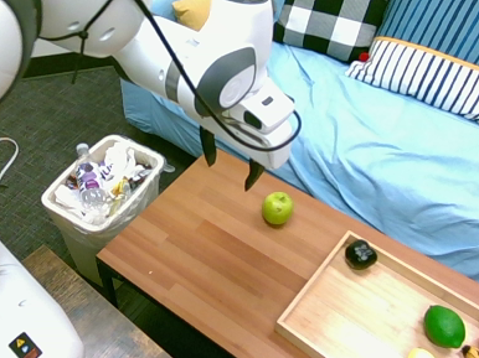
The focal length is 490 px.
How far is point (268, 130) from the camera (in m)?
0.707
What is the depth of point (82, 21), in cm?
40.6
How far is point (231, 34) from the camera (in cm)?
60.5
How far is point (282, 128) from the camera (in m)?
0.717
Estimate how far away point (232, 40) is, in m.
0.606
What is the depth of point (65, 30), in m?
0.413
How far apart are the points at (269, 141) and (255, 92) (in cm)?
7.6
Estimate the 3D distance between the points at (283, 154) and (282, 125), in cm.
5.1
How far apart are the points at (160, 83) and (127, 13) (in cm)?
22.7
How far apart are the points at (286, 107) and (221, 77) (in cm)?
15.4
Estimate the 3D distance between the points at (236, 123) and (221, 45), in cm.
19.1
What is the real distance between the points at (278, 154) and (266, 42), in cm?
17.1
